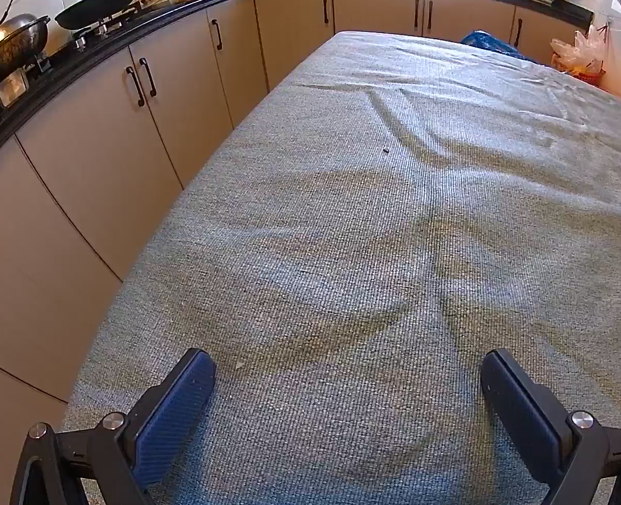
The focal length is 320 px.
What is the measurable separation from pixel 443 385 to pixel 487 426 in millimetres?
24

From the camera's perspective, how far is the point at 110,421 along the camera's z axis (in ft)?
0.217

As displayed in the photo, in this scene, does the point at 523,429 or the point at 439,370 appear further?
the point at 439,370

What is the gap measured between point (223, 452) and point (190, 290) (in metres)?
0.072

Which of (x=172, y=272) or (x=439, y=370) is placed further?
(x=172, y=272)

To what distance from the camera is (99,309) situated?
724mm

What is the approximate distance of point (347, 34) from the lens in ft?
1.238

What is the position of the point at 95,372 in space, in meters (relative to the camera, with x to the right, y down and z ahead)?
(-0.100, 0.053, 0.114)

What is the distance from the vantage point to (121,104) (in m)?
0.666

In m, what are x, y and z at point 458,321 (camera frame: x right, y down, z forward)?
(0.059, 0.028, 0.116)

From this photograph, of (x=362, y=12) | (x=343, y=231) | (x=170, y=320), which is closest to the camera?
(x=170, y=320)

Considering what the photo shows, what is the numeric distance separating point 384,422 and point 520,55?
32.75 inches

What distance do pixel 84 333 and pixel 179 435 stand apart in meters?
0.830

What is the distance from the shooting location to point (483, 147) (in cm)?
18.5

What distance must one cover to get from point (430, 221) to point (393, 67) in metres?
0.222

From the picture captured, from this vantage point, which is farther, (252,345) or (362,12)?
(362,12)

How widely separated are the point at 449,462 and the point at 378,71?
0.321 meters

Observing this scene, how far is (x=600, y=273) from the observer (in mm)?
117

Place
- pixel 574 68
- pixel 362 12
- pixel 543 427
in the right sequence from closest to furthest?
1. pixel 543 427
2. pixel 574 68
3. pixel 362 12

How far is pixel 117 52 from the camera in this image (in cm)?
58.5

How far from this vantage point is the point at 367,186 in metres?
0.168

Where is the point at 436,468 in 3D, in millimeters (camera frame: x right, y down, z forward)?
(40, 73, 83)

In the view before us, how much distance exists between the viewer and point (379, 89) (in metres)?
0.247
